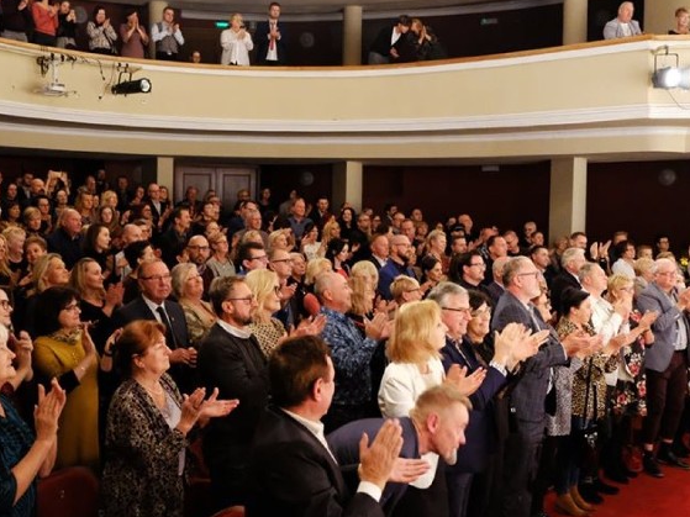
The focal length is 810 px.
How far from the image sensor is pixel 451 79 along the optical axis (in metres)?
10.8

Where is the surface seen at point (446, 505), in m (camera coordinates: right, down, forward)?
(0.36, 0.88, 2.93)

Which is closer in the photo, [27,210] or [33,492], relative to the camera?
[33,492]

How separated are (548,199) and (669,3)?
10.4 feet

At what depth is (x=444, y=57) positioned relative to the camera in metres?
11.9

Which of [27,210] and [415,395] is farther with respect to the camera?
[27,210]

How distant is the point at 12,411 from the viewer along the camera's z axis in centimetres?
238

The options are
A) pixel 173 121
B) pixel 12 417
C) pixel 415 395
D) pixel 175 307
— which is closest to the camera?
pixel 12 417

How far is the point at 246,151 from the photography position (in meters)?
12.0

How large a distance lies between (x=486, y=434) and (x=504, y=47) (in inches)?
417

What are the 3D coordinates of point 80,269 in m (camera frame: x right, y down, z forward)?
(-1.35, 0.06, 4.04)

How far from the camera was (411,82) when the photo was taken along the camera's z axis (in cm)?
1110

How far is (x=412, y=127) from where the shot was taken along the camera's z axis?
1111cm

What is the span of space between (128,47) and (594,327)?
27.4 feet

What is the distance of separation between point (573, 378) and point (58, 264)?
2.86 metres

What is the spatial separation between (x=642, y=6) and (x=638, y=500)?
902 centimetres

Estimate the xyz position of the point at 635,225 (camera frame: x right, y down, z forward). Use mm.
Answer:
(4237, -493, 12260)

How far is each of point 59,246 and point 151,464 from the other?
409 cm

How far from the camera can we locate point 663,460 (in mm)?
5837

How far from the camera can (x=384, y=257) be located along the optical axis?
667 centimetres

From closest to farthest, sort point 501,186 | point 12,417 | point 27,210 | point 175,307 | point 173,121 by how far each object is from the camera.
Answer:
point 12,417 → point 175,307 → point 27,210 → point 173,121 → point 501,186

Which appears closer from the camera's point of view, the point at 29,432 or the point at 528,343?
the point at 29,432

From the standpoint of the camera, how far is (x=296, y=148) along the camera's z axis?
1212 centimetres
